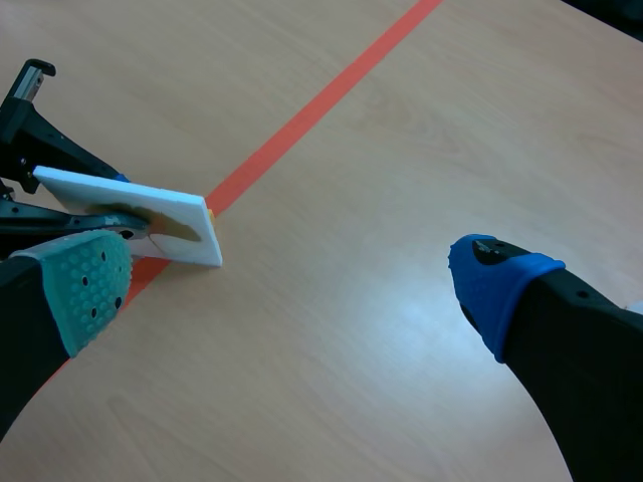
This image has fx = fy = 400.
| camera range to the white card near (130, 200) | 0.22 metres |
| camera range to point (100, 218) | 0.22 metres |
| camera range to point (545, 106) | 0.40 metres |
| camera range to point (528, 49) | 0.43 metres |
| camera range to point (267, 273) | 0.30 metres |
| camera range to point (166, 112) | 0.35 metres |
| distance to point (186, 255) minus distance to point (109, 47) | -0.09 metres |
